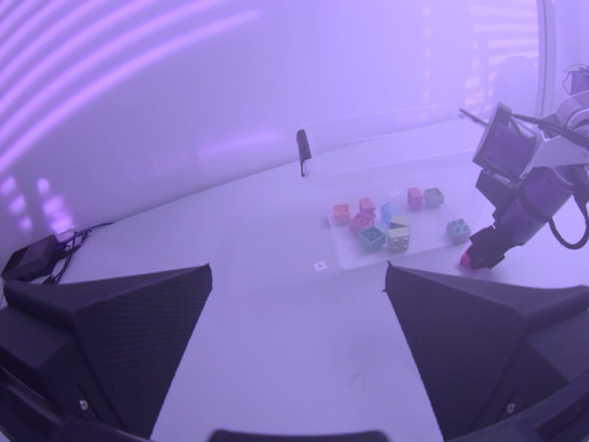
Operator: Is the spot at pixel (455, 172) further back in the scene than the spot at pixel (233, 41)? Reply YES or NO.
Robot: NO
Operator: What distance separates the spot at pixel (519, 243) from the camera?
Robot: Close to 25.2 centimetres.
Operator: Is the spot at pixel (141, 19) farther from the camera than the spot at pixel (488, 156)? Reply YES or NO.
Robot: YES
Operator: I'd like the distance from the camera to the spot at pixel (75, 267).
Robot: 53.2 centimetres.
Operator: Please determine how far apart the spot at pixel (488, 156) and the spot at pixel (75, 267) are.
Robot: The distance is about 82.9 centimetres.
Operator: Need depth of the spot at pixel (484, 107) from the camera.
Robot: Roughly 83.8 centimetres.
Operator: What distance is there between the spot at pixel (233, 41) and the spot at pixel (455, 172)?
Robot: The distance is about 53.8 centimetres.
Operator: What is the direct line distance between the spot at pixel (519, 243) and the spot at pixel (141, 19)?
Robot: Around 79.7 centimetres, point to point.
